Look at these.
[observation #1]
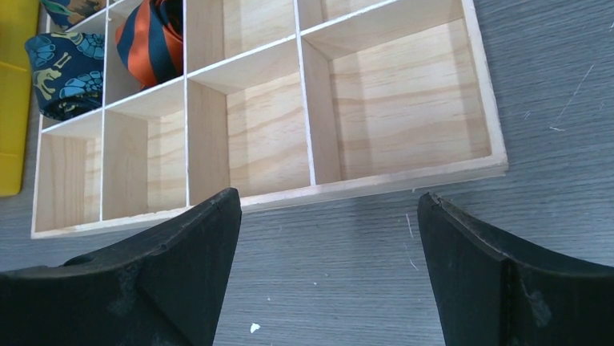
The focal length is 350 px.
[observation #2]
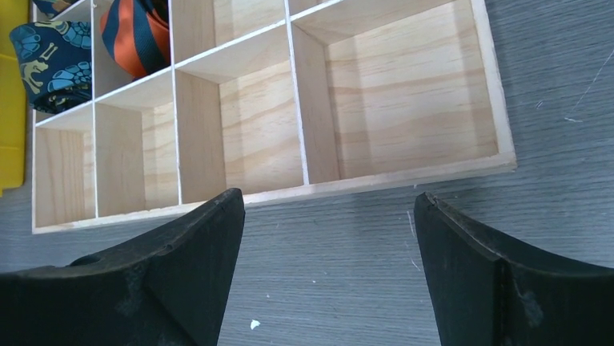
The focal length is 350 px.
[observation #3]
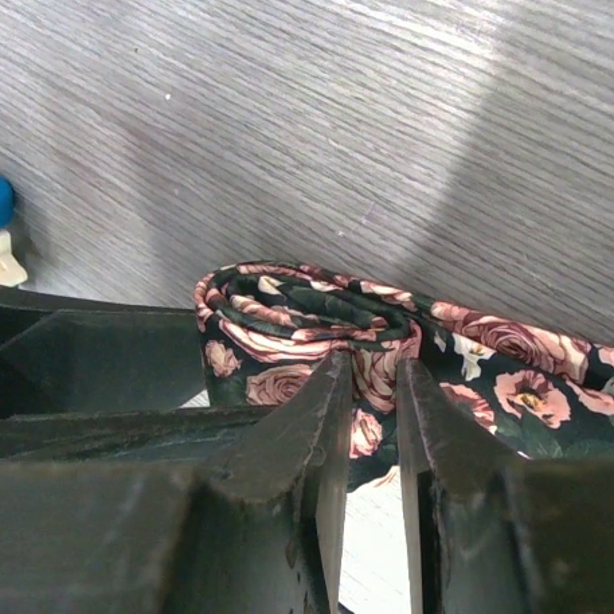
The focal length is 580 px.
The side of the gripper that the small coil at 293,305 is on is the left.
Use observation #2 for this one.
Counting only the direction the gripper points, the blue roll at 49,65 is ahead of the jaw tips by 18.7 cm.
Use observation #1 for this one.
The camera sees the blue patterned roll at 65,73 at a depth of 33.0 cm.
